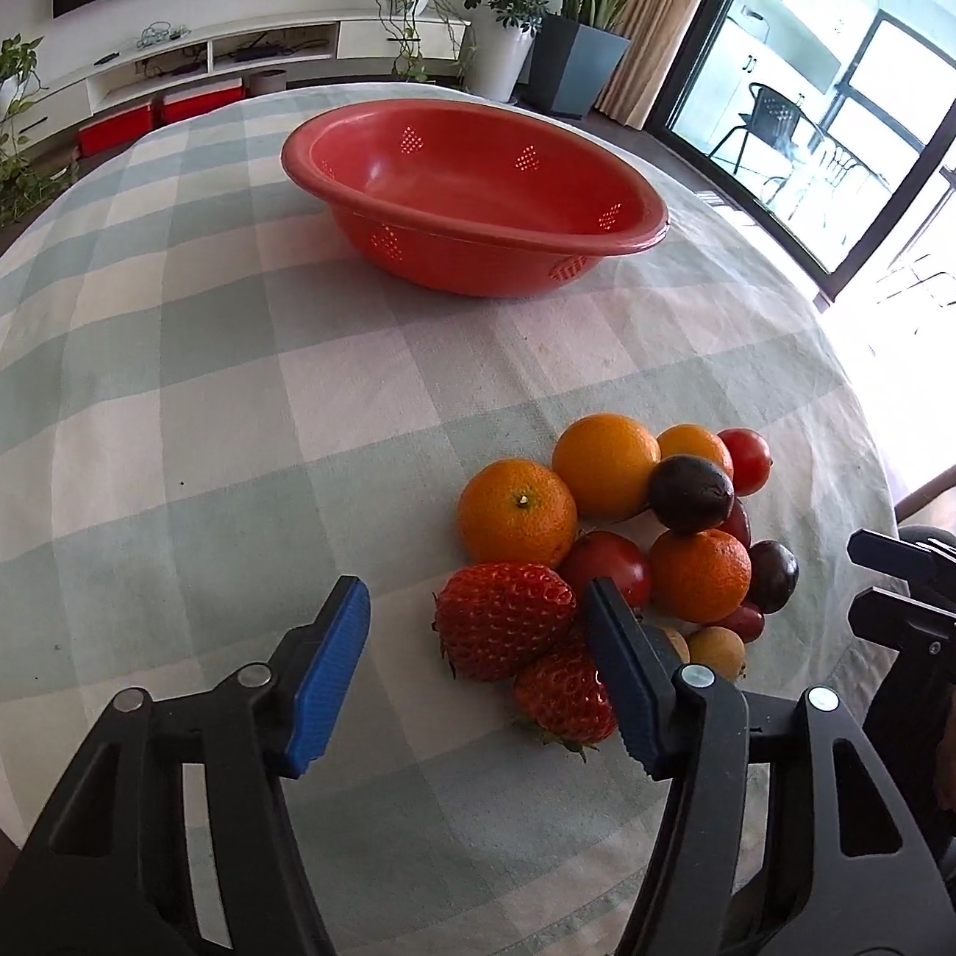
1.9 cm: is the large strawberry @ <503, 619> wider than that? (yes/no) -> Yes
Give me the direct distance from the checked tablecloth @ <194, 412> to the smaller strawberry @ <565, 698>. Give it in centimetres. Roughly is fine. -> 16 cm
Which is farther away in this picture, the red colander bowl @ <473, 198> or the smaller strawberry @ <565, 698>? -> The red colander bowl
